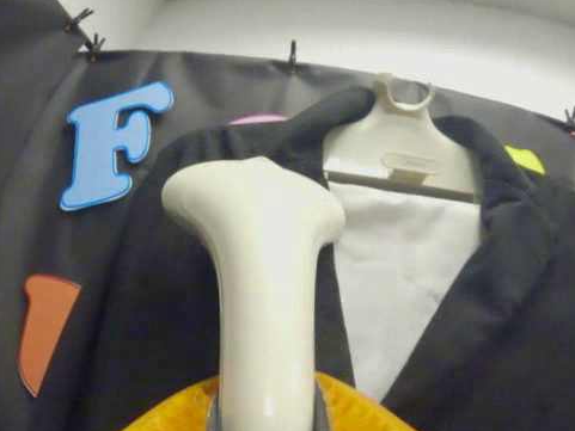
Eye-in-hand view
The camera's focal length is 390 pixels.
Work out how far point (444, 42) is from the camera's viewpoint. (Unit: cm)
It's 123.3 cm away.
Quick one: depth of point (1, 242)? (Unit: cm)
That's 58.1 cm.
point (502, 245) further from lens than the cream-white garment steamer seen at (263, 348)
yes
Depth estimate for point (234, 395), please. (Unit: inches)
I'd estimate 4.2 in.
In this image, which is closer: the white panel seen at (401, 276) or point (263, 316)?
Going with point (263, 316).
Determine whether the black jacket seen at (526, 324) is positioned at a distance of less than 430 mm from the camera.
yes
